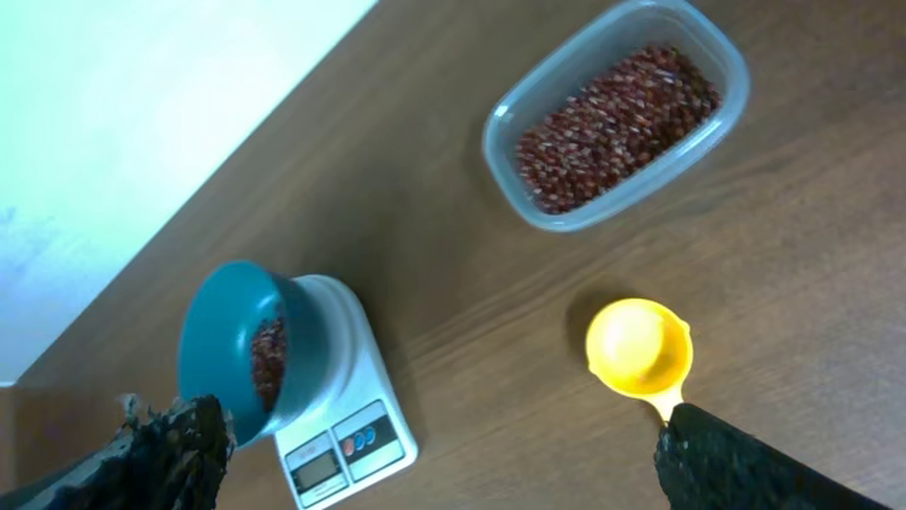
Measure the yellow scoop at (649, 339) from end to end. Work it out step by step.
Actual size ≈ 6.5 cm
Edges: (619, 391), (668, 309)
Size in the image = √((668 − 619)² + (391 − 309)²) = 96 px
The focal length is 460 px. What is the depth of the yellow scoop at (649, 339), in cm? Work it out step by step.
Depth = focal length × actual size ÷ size in the image = 460 × 6.5 ÷ 96 = 31.1 cm
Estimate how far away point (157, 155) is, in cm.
61.4
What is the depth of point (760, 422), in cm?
28.6
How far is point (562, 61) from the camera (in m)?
0.326
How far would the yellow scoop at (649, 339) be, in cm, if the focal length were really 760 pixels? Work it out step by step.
Depth = focal length × actual size ÷ size in the image = 760 × 6.5 ÷ 96 = 51.5 cm
